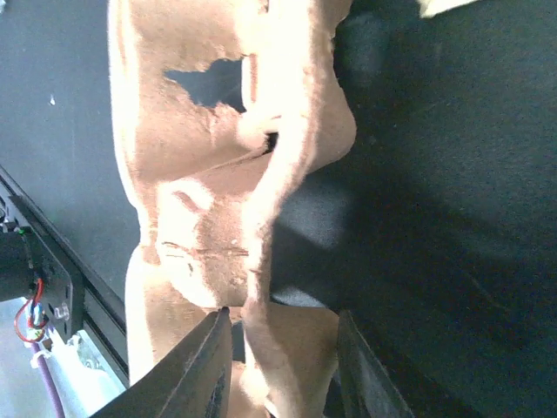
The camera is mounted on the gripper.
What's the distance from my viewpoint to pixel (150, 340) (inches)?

4.6 in

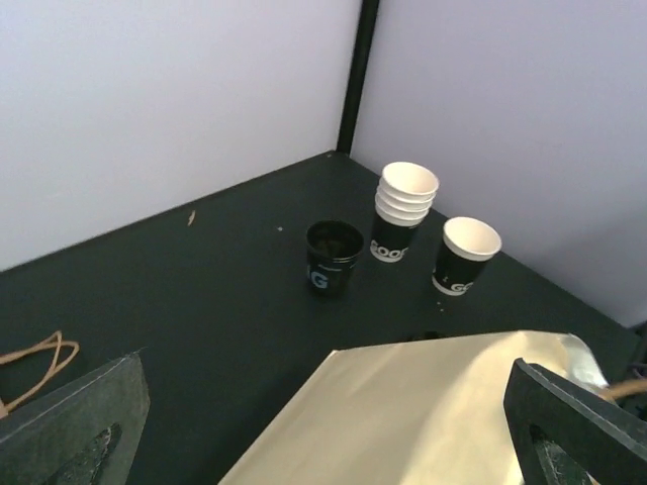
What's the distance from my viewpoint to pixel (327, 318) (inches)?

23.3 in

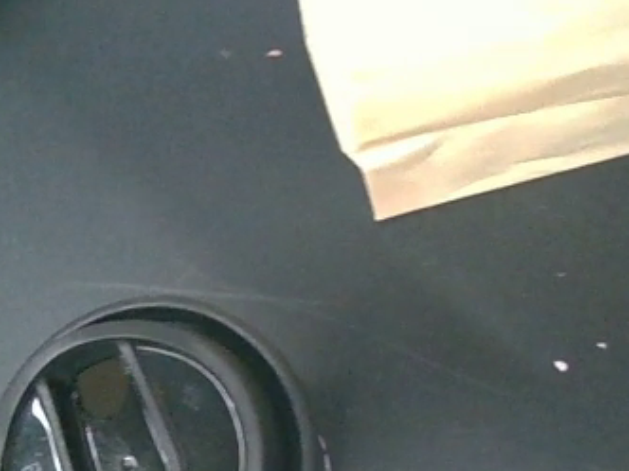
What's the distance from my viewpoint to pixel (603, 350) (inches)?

10.9 in

